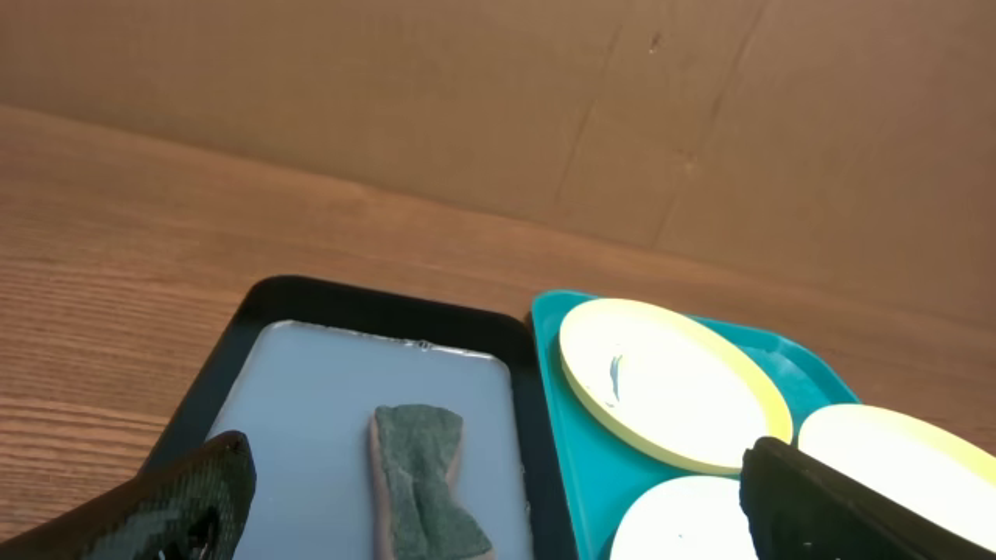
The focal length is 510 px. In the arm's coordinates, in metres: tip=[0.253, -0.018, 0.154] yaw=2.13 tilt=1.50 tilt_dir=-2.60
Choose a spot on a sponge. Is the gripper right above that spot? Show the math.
Sponge: pixel (420, 490)
Spot straight below the gripper: below the image
Offset right in the image ~ 0.001 m
Offset up in the image ~ 0.095 m
Image right, in the arm's axes = (cos(yaw), sin(yaw)) = (cos(2.13), sin(2.13)) = (-0.531, 0.848)
Image up, in the arm's axes = (-sin(yaw), cos(yaw)) = (-0.848, -0.531)
Move = offset right * image right + offset up * image up = 0.001 * (-0.531, 0.848) + 0.095 * (-0.848, -0.531) = (-0.081, -0.050) m
Goal = tip + move = (0.253, -0.018) + (-0.081, -0.050) = (0.172, -0.068) m
Length of the move = sqrt((-0.081)**2 + (-0.050)**2) = 0.095 m
Lined up (within 0.02 m)? 0.095 >= 0.02, so no
